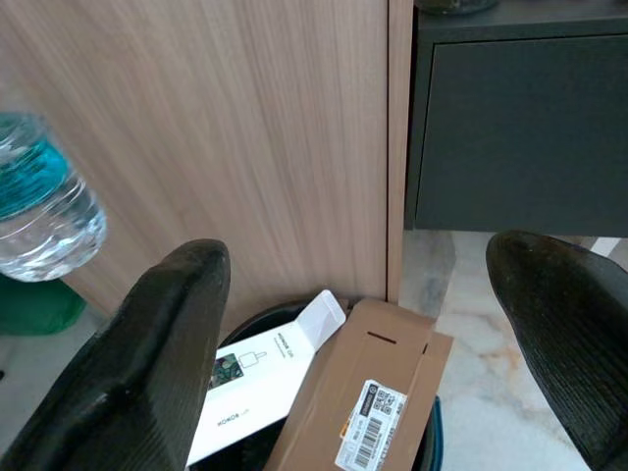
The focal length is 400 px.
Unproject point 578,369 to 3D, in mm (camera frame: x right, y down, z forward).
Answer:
(47, 25, 69)

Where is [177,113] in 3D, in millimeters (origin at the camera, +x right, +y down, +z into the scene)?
(-126, -110, 379)

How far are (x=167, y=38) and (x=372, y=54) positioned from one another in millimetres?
161

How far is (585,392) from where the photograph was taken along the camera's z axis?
0.07 metres

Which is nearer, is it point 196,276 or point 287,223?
point 196,276

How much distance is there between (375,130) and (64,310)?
905mm

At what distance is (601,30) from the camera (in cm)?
39.9

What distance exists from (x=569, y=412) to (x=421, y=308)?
78.8 centimetres

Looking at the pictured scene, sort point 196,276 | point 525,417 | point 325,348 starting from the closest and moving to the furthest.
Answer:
1. point 196,276
2. point 325,348
3. point 525,417

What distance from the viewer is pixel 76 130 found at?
42.2 centimetres

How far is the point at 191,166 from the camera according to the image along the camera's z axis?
1.442 ft

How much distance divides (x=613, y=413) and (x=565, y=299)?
1.9cm

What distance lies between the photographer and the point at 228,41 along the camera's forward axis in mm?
308

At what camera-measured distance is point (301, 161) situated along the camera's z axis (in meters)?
0.41

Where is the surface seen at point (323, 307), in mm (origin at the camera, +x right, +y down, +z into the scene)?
(17, 107, 545)

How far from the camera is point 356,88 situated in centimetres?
32.6

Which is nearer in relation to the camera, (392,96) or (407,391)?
(392,96)

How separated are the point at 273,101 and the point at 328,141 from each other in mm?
64

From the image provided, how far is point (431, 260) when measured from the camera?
0.89 metres

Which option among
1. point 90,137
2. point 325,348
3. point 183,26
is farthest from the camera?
point 325,348

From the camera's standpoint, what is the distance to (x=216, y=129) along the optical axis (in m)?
0.39

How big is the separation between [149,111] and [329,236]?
25.1cm

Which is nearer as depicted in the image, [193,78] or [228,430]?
[193,78]
